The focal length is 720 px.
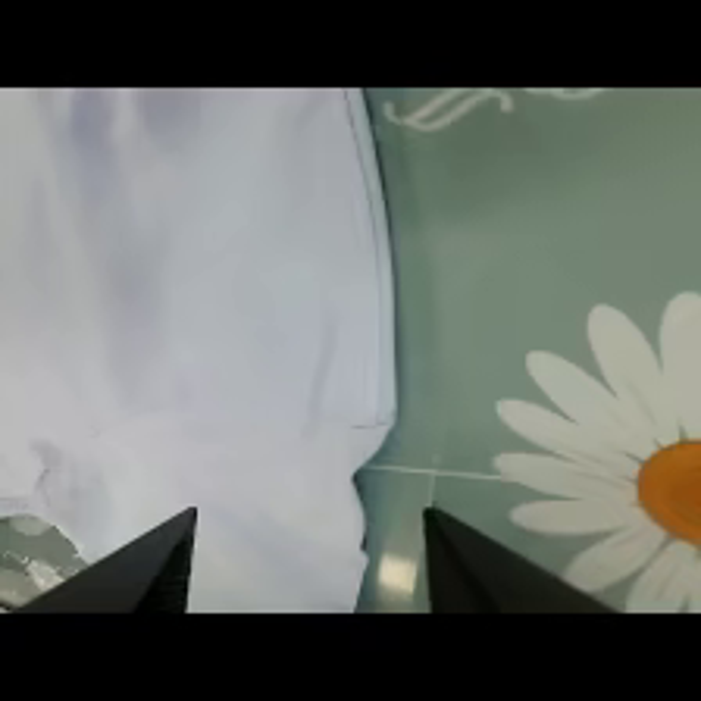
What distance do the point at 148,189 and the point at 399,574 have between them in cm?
17.3

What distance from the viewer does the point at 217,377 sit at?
10.95 inches

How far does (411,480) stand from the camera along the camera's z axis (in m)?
0.251

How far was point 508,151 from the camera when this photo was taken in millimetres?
171

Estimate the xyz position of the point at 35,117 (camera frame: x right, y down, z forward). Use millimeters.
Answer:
(-94, -96, 251)

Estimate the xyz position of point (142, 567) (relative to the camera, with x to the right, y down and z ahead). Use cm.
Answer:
(-3.4, 3.7, 15.2)

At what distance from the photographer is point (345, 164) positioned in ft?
0.643

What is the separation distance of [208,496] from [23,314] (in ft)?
0.382

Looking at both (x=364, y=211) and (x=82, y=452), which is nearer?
(x=364, y=211)

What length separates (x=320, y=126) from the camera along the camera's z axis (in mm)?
194

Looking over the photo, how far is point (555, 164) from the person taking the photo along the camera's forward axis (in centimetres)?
16.7

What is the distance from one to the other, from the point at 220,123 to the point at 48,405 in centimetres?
19.8

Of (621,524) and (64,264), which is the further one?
(64,264)

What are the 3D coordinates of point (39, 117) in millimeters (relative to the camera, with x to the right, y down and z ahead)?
(-92, -95, 251)

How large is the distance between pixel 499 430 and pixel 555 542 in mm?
45

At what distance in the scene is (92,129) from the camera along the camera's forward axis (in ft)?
0.790

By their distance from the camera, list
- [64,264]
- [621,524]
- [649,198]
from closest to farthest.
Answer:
1. [649,198]
2. [621,524]
3. [64,264]

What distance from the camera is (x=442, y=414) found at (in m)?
0.226

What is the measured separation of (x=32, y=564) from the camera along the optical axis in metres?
0.505

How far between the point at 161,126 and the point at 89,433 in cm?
17.8

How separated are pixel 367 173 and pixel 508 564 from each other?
10.7cm

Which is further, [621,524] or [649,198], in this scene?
[621,524]

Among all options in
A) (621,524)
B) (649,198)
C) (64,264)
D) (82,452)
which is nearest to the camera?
(649,198)
